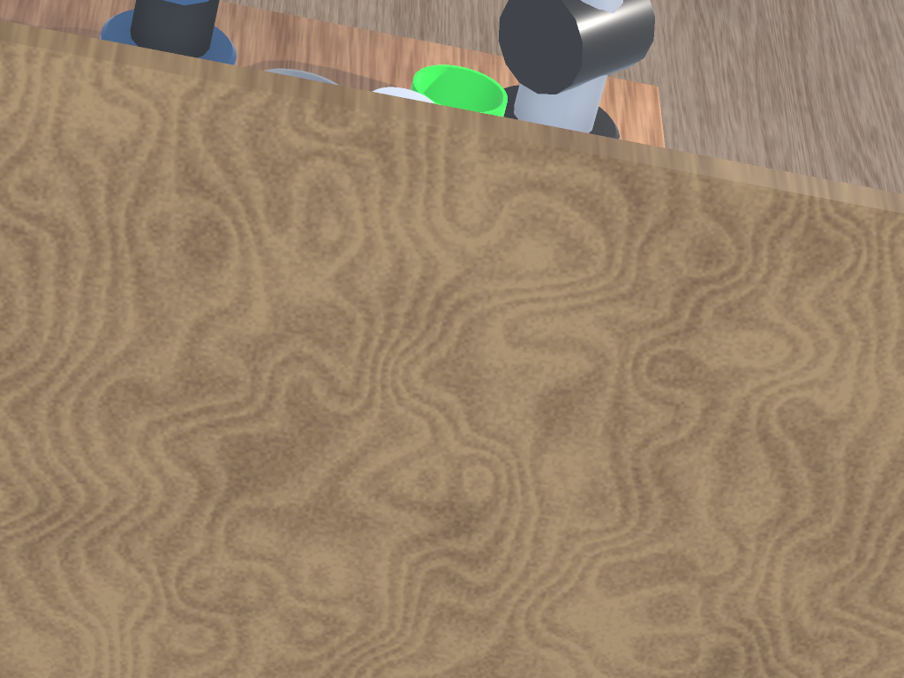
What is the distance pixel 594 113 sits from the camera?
2.717 m

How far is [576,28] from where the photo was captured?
8.631ft

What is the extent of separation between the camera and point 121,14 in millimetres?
2720

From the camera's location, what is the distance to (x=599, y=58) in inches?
104.51

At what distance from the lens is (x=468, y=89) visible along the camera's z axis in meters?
2.614

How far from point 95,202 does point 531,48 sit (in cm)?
103.1

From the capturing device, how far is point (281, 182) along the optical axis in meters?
1.670

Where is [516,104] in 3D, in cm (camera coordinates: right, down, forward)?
(5.2, -18.6, 272.0)

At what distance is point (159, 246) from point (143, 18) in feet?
3.301

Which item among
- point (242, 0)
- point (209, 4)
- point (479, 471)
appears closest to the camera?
point (479, 471)

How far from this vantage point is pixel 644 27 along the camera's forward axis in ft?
8.824

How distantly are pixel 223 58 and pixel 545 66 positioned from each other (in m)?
0.255

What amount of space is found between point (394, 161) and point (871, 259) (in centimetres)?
24.3

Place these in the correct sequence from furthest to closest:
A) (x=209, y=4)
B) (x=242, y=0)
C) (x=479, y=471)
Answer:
(x=242, y=0), (x=209, y=4), (x=479, y=471)

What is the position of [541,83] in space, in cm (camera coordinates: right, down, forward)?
(7.0, -20.0, 267.0)

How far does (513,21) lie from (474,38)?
225.3 cm

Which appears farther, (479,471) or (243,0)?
(243,0)

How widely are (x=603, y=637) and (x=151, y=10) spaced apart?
988 millimetres

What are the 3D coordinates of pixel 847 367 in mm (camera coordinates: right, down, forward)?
(200, 15, 1729)

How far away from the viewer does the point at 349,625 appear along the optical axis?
1816 mm

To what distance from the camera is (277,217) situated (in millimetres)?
1681

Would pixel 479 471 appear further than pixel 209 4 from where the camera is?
No
